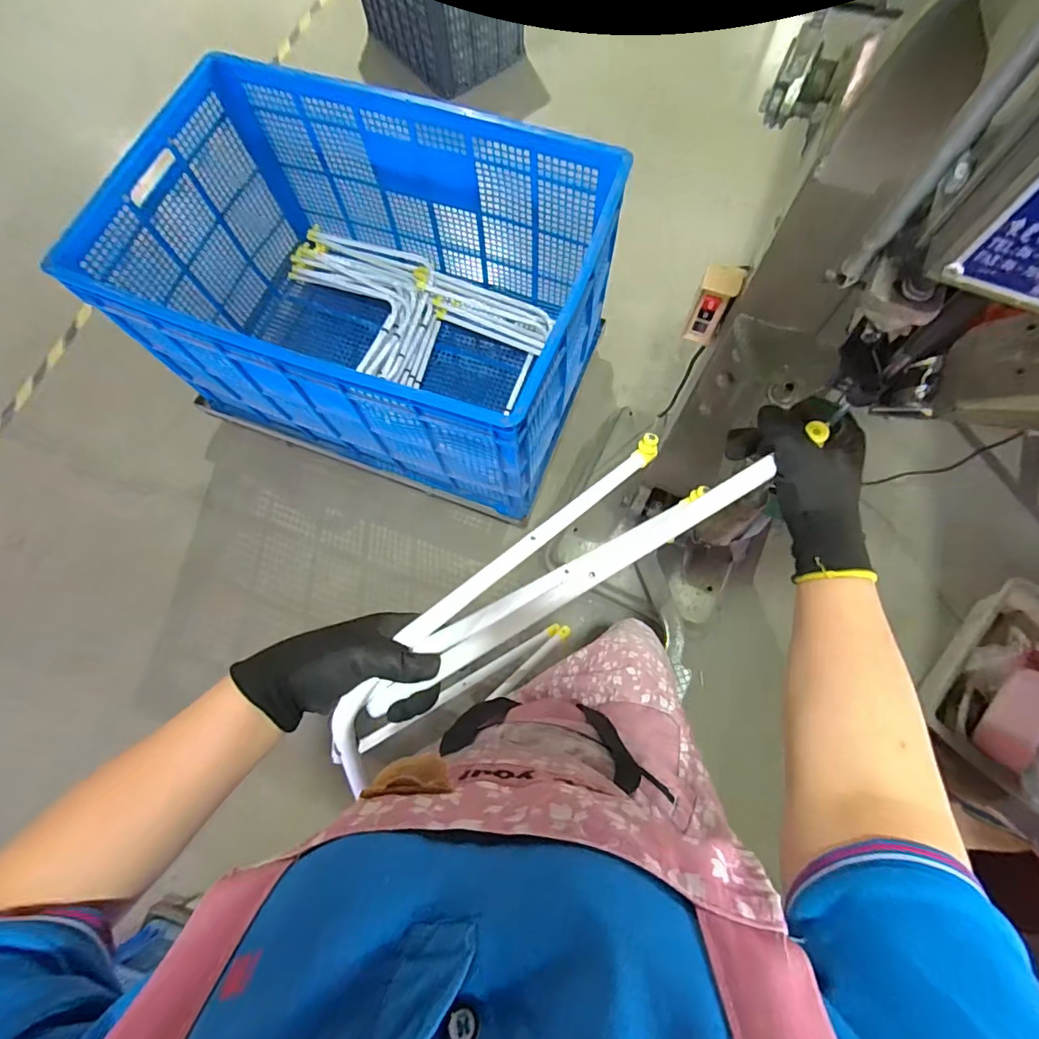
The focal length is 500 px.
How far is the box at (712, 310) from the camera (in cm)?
69.5
